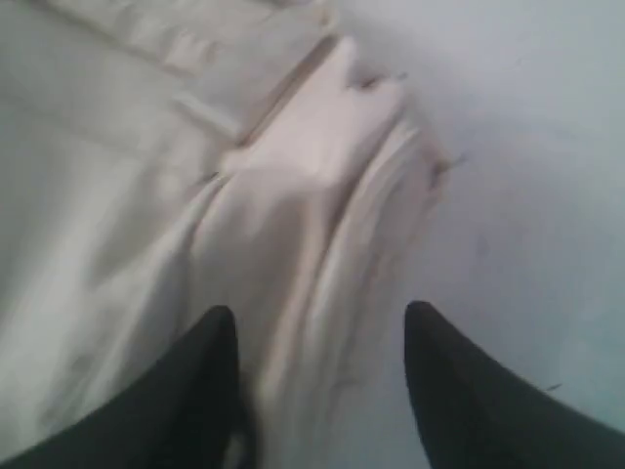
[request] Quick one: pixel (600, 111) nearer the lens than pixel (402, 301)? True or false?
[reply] false
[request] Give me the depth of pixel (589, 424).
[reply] Approximately 6.8 centimeters.
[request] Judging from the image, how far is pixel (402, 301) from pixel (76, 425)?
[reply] About 27.9 centimeters, straight-line.
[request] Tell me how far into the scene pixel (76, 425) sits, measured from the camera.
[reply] Roughly 7.0 centimeters from the viewpoint.
